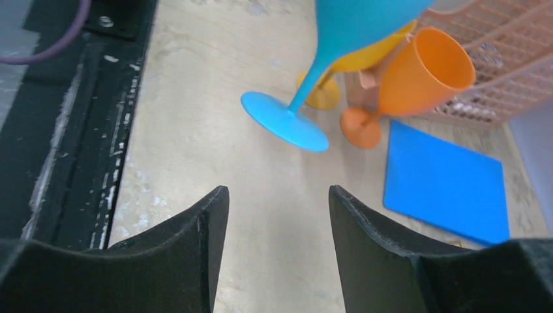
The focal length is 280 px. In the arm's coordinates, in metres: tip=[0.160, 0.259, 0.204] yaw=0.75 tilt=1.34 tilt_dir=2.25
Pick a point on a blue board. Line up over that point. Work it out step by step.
Blue board: pixel (444, 189)
Where the gripper would land: (227, 244)
Offset right in the image ≈ 0.335 m
Offset up in the image ≈ 0.098 m
Image right, in the arm's axes = (cos(yaw), sin(yaw)) = (cos(0.75), sin(0.75)) = (0.732, 0.682)
Image up, in the arm's axes = (-sin(yaw), cos(yaw)) = (-0.682, 0.732)
Move = offset right × image right + offset up × image up = 0.335 × (0.732, 0.682) + 0.098 × (-0.682, 0.732) = (0.178, 0.300) m
Target = tip + move = (0.160, 0.259) + (0.178, 0.300) = (0.338, 0.559) m
Distance to move = √(0.178² + 0.300²) = 0.349 m
Lined up before the move (within 0.02 m)? 0.349 ≥ 0.02, so no
